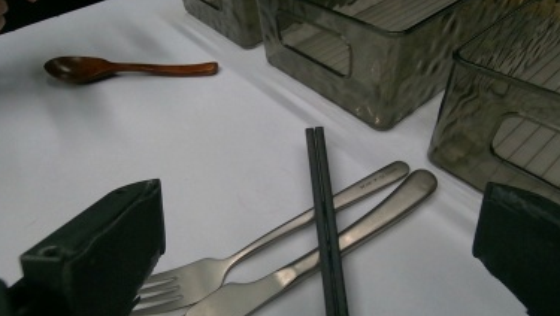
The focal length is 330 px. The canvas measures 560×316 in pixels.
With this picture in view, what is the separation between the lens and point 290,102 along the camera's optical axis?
275 mm

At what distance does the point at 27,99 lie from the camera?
33.6 centimetres

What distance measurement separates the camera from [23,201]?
23.9 cm

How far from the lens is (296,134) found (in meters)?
0.247

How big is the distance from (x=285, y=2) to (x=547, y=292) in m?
0.232

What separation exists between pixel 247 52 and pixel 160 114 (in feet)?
0.371

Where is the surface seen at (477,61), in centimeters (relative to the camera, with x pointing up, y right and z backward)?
(5.5, 11.3, -18.5)

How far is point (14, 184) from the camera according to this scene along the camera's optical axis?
9.96 inches

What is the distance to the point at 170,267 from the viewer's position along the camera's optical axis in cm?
18.7

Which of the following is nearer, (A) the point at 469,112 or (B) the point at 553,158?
(A) the point at 469,112

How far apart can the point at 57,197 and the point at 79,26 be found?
0.318m

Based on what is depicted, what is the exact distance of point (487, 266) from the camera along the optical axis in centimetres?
8.3

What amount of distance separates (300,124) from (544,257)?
0.650ft

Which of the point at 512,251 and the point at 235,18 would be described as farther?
the point at 235,18

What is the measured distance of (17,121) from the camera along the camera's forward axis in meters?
0.312

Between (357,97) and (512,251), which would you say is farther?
(357,97)

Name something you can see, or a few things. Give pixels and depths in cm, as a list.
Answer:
- chopsticks (326, 233): 18.0 cm

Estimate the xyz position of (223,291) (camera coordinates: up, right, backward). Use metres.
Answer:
(-0.071, -0.030, -0.172)
